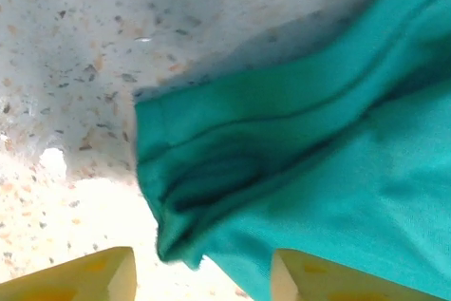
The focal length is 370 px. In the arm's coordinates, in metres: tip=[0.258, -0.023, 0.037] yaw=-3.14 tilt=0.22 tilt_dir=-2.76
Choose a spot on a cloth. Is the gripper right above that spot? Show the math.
Cloth: pixel (353, 155)
Going straight down, the gripper lands at: (192, 226)
Gap right in the image ~ 0.047 m
Gap up in the image ~ 0.020 m
Image right, in the arm's axes = (cos(yaw), sin(yaw)) = (cos(-3.14), sin(-3.14)) = (-1.000, -0.002)
Image up, in the arm's axes = (-sin(yaw), cos(yaw)) = (0.002, -1.000)
Move = gap right * image right + gap up * image up = 0.047 * (-1.000, -0.002) + 0.020 * (0.002, -1.000) = (-0.047, -0.020) m
Goal = tip + move = (0.258, -0.023) + (-0.047, -0.020) = (0.211, -0.043) m
Distance to move = sqrt((-0.047)**2 + (-0.020)**2) = 0.051 m
Lined up (within 0.02 m)? 0.051 >= 0.02, so no
